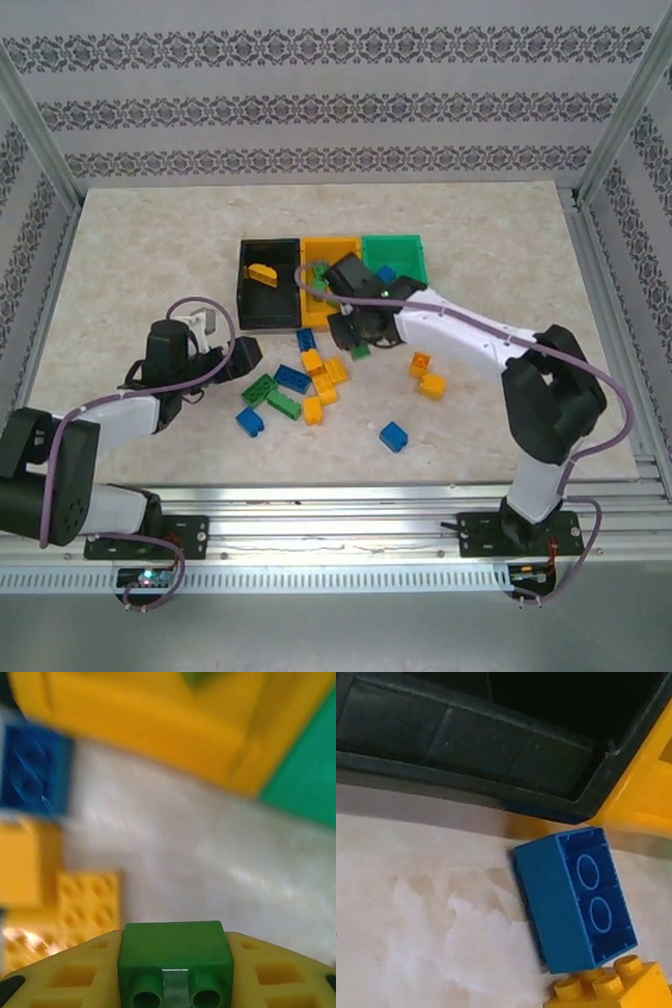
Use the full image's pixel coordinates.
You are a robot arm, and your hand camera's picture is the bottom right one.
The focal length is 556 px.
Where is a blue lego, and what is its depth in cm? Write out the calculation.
Position in the image: (575, 896)
Opposite edges: (553, 834), (594, 968)
Span in pixels = √((594 - 553)² + (968 - 834)²) = 140 px
Actual span ≈ 4.7 cm
Depth = focal length × actual span / span in pixels = 556 × 4.7 / 140 = 18.7 cm
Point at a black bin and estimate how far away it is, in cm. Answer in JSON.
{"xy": [406, 720], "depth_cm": 13.1}
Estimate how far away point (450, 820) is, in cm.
19.1
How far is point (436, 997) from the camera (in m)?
0.169
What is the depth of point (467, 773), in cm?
15.2
